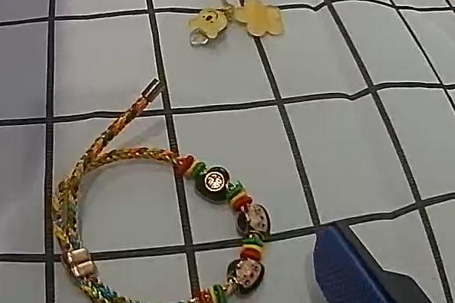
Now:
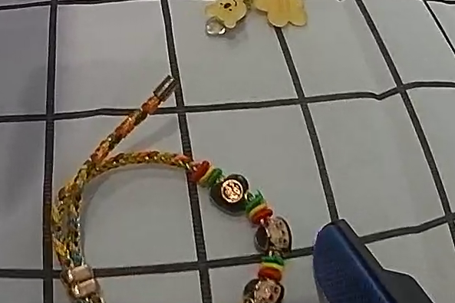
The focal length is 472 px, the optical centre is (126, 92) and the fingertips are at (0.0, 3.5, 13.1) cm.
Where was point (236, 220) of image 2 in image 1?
[219, 208]
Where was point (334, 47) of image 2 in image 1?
[309, 53]
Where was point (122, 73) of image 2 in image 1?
[114, 80]
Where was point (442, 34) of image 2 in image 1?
[413, 39]
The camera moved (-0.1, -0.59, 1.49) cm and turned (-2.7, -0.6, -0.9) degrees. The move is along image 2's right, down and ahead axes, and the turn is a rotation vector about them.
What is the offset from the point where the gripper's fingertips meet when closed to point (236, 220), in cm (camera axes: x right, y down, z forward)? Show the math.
In image 1: (219, 208)
Lens distortion: small
With the camera's turn undone = (219, 208) rotated by (2.7, 0.6, 0.9) degrees = (221, 186)
Parallax in y = 186 - 220 = -34 px
Pixels from centre = 186 - 92 = 94 px
Depth = (focal length · move down - pixels from centre · move ahead) / parallax = (472 · (-0.59) - 94 · 1.49) / (-34) = (-278.48 - 140.06) / (-34) = -418.54 / (-34) = 12.3 cm
Right of the camera ≈ 3.0 cm
Down from the camera ≈ 3.5 cm
From the fingertips = (right, down, depth) - fingertips = (3.0, 3.5, 12.3) - (0.0, 3.5, 13.1) = (3.0, 0.0, -0.8) cm
Is that point where the fingertips would close? maybe
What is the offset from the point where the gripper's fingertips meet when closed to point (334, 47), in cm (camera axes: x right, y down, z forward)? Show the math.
In image 1: (309, 53)
Lens distortion: too large to triangulate
Depth ≈ 15.1 cm
Right of the camera ≈ 7.1 cm
Down from the camera ≈ -1.6 cm
From the fingertips = (right, down, depth) - fingertips = (7.1, -1.6, 15.1) - (0.0, 3.5, 13.1) = (7.1, -5.1, 2.0) cm
Is that point where the fingertips would close? no
